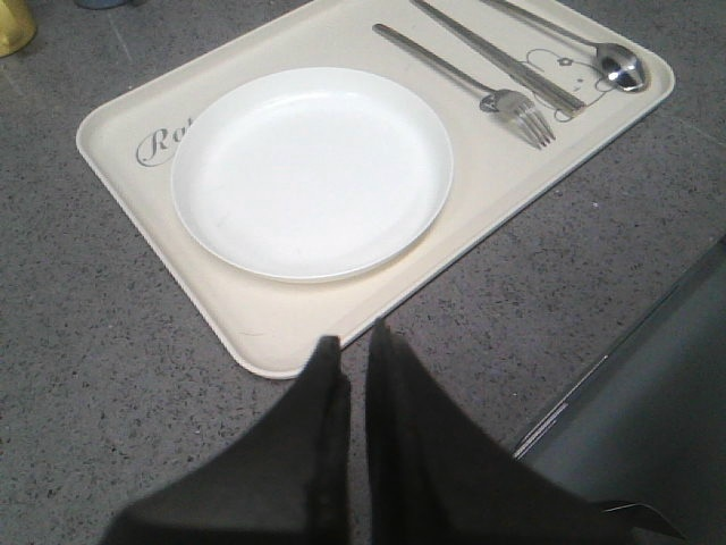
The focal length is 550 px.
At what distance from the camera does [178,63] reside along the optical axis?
18.07 inches

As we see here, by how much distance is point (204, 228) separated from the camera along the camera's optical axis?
35.2cm

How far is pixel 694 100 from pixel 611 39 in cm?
8.3

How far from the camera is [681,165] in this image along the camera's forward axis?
372mm

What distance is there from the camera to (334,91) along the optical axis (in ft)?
1.382

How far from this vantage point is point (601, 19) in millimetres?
463

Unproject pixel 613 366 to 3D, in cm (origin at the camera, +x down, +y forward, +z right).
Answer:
(6.3, 29.6, 13.2)

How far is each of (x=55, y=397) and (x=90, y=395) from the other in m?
0.019

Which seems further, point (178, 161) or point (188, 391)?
point (178, 161)

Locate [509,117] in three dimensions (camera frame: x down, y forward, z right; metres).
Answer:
(-0.094, 0.403, 0.105)

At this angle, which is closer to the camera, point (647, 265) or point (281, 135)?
point (647, 265)

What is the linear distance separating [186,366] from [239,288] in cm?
5.3

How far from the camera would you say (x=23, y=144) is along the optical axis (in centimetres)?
41.2

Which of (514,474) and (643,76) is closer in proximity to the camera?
(514,474)

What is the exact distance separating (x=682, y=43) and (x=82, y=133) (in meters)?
0.459

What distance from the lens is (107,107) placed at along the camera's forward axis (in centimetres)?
41.2

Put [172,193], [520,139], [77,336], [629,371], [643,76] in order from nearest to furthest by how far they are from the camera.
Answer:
[629,371] < [77,336] < [172,193] < [520,139] < [643,76]

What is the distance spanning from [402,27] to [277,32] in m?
0.105

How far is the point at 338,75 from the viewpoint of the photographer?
0.422 m

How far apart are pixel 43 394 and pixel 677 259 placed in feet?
1.200

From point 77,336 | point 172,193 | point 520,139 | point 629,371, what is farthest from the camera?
point 520,139

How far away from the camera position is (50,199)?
38.0cm

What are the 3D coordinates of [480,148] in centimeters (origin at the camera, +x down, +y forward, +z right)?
(-6.9, 38.8, 8.1)
